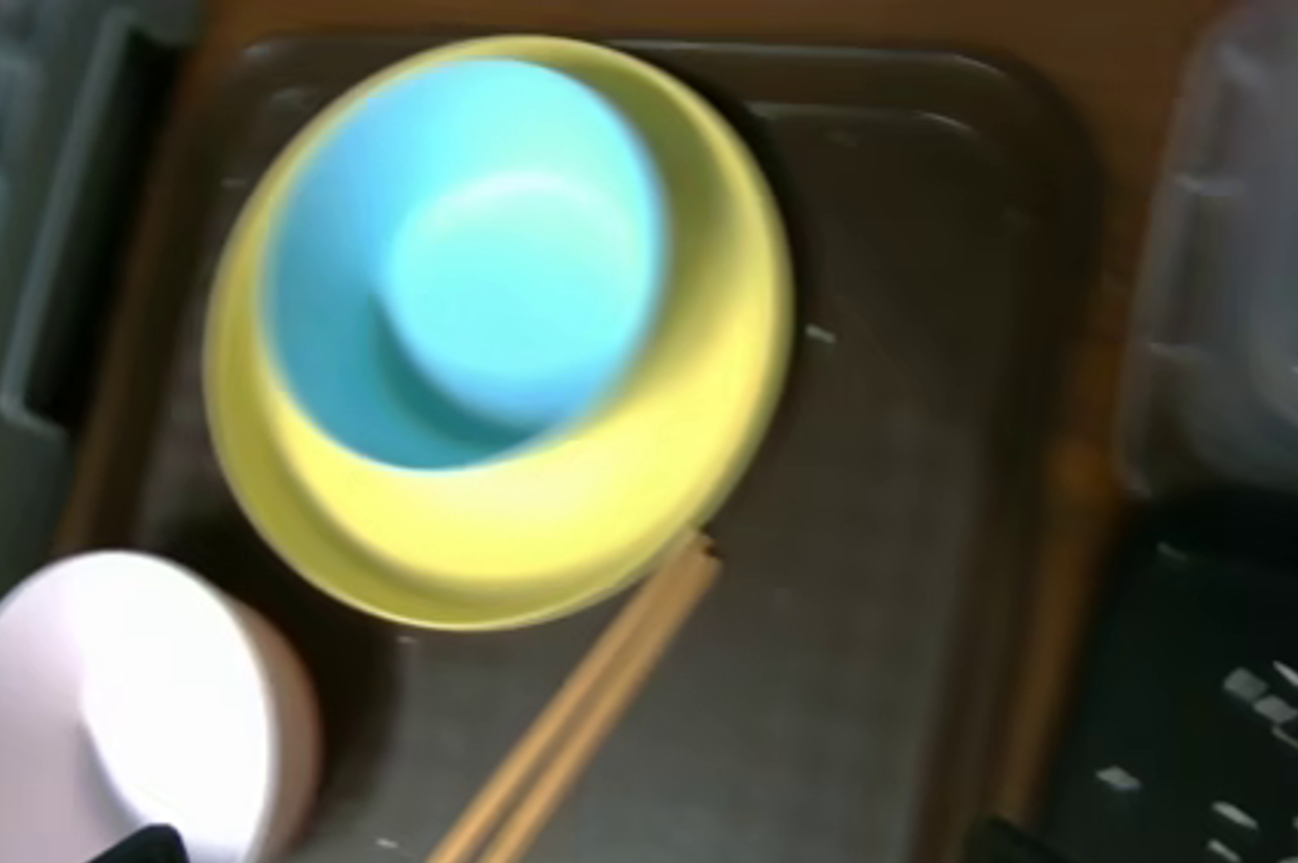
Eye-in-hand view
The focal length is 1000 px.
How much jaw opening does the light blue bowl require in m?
0.119 m

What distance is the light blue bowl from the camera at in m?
0.323 m

